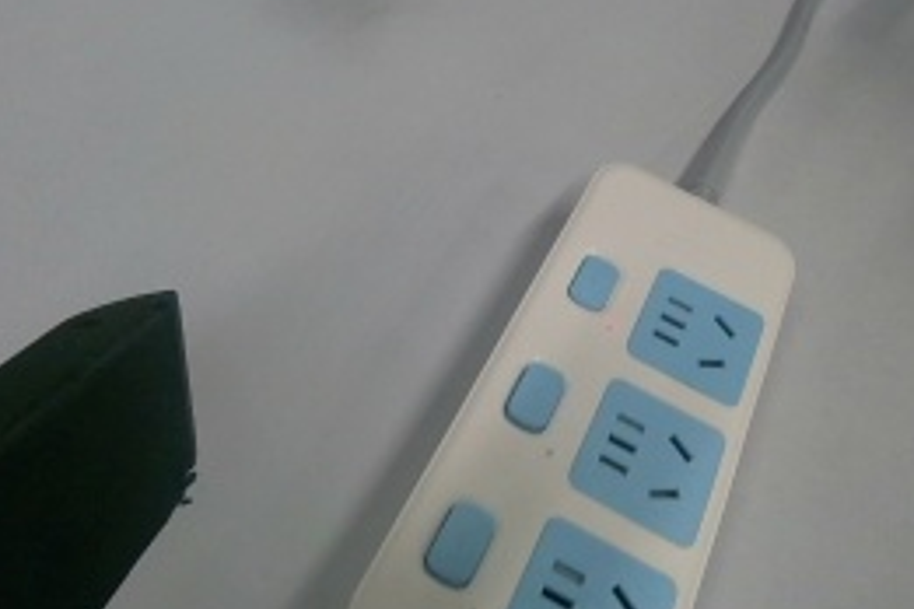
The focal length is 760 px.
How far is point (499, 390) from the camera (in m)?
0.199
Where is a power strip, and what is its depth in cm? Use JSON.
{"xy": [590, 460], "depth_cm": 19.3}
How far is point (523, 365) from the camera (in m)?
0.203
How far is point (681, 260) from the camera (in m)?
0.232
